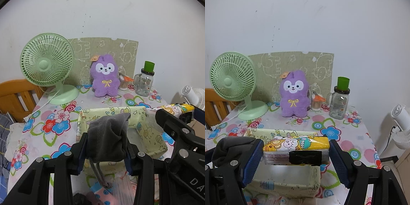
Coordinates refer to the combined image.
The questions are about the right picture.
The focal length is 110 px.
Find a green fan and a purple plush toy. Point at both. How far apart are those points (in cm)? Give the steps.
Green fan: pixel (234, 83), depth ~ 35.5 cm
Purple plush toy: pixel (294, 97), depth ~ 47.6 cm
Difference in the image plane ~ 22.8 cm
Depth difference = 47.6 - 35.5 = 12.1 cm
Straight-line distance = sqrt(difference in the image plane**2 + depth difference**2) = sqrt(22.8**2 + 12.1**2) = 25.8 cm
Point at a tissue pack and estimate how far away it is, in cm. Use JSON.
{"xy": [295, 150], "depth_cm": 10.5}
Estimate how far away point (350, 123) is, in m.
0.46
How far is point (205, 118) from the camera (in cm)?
77.0
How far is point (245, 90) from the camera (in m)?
0.40
